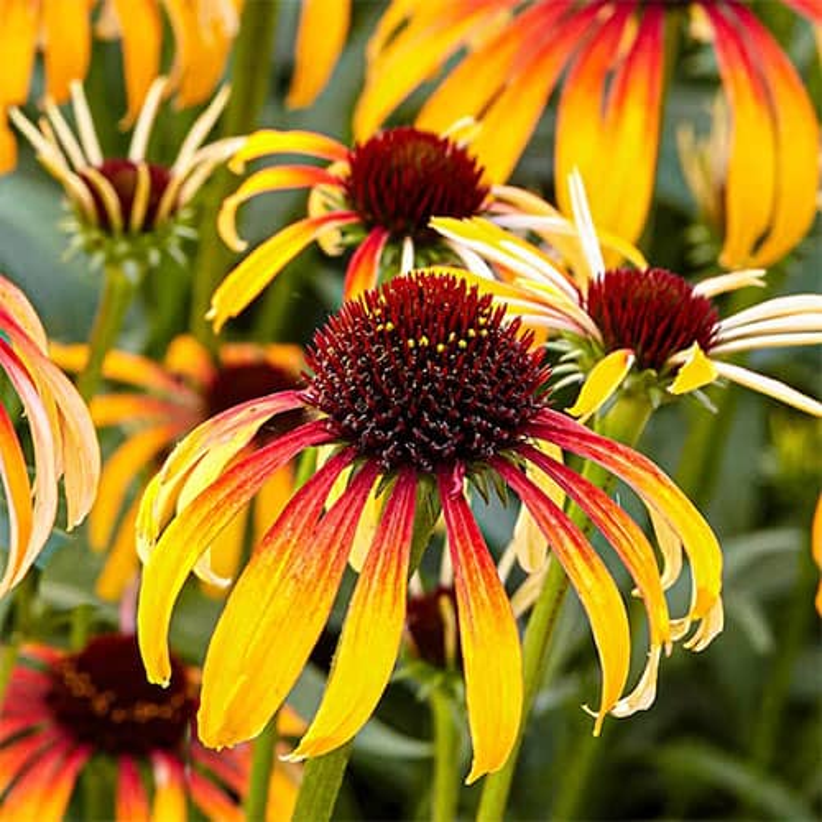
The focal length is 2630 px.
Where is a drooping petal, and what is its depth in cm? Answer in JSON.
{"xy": [484, 635], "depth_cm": 33.9}
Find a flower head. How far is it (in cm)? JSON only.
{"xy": [400, 447], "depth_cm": 36.5}
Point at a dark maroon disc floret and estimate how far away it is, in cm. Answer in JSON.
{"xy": [426, 374], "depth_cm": 37.7}
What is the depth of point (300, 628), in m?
0.336
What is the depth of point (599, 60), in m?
0.551
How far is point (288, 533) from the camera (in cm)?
34.8
